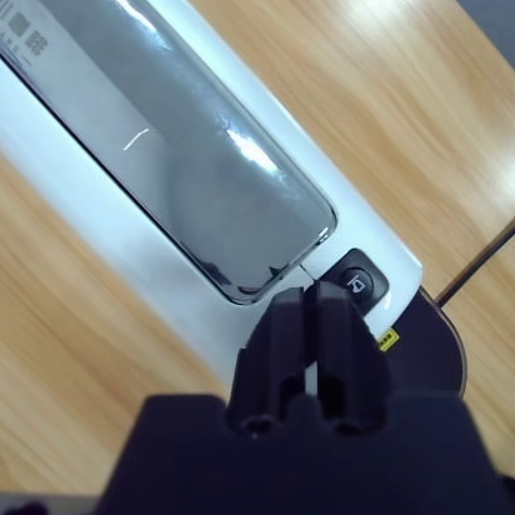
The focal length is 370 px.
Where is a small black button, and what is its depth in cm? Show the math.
Pixel: (355, 278)
Edges: (348, 270), (370, 298)
Span in the image = sqrt((370 - 348)^2 + (298 - 270)^2) = 36 px
Physical span ≈ 1.3 cm
Depth = focal length * physical span / span in the image = 370 * 1.3 / 36 = 13.4 cm
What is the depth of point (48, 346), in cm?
31.2
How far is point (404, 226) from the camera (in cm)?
36.4
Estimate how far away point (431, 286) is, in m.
0.367
